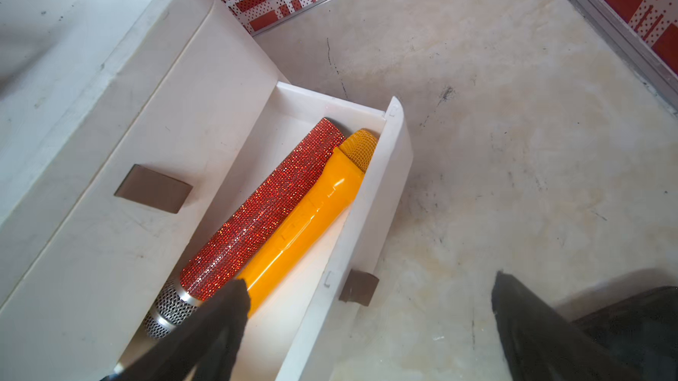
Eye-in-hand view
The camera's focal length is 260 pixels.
How far does the hand have to reach forward to get level with the red glitter microphone located at (234, 244)? Close to 108 mm.
What's the sideways correction so the jaws line up with the red glitter microphone located at (234, 244)? Estimate: 122 mm to the left.
